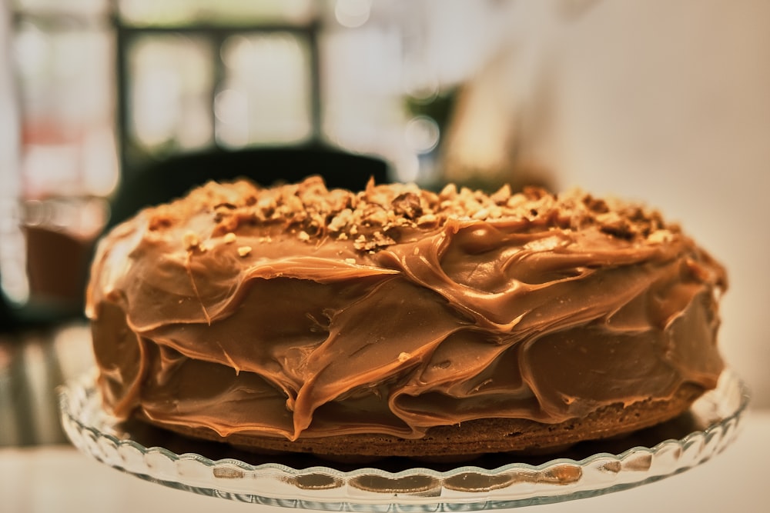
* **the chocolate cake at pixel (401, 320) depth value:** 379 mm
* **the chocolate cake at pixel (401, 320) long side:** 235 mm
